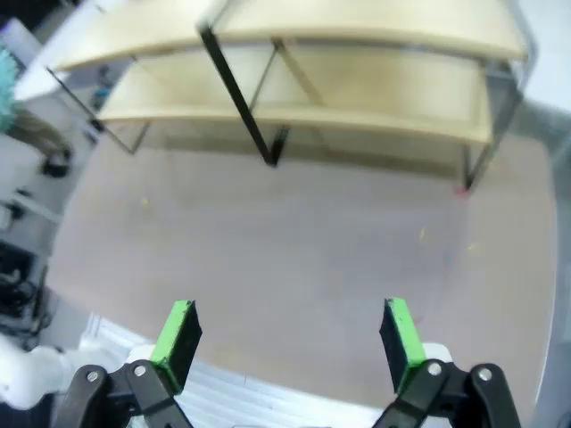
the spot at pixel x=466, y=69 distance from viewpoint (cm) = 47
the spot at pixel x=227, y=55 camera depth (cm) = 63
the spot at pixel x=280, y=300 depth beyond the spot at pixel x=358, y=121 (cm) = 9
the spot at pixel x=545, y=174 distance to camera (cm) = 52
Euclidean distance the spot at pixel x=227, y=55 to the spot at pixel x=466, y=69 (cm) = 49
Distance (the spot at pixel x=230, y=379, the spot at pixel x=545, y=174) (cm) = 83
the spot at pixel x=518, y=232 z distance from camera (cm) = 50
the spot at pixel x=230, y=379 z distance from camera (cm) = 66
